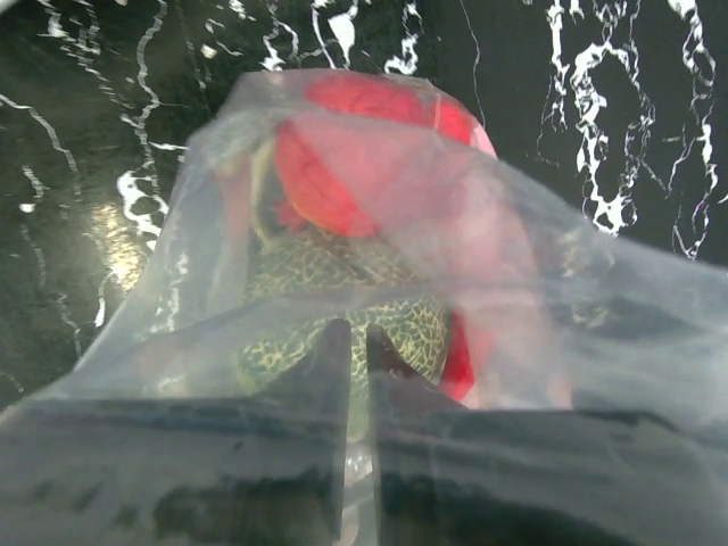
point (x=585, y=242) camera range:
339 millimetres.
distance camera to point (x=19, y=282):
260 millimetres.
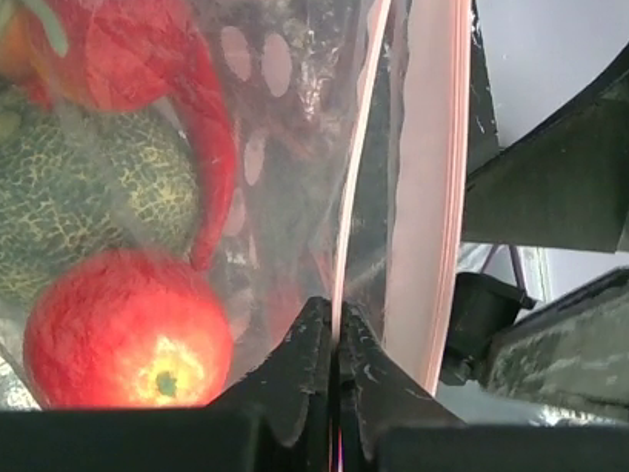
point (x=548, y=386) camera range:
114 millimetres.
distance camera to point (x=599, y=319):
108 millimetres.
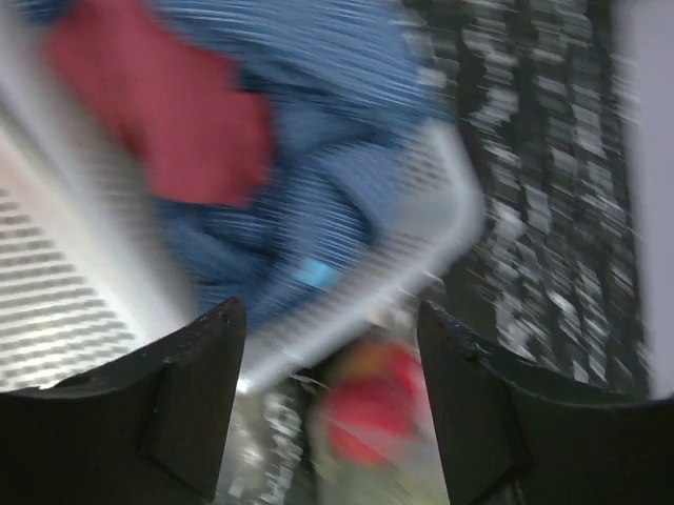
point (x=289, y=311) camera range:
318 millimetres.
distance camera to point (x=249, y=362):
282 millimetres.
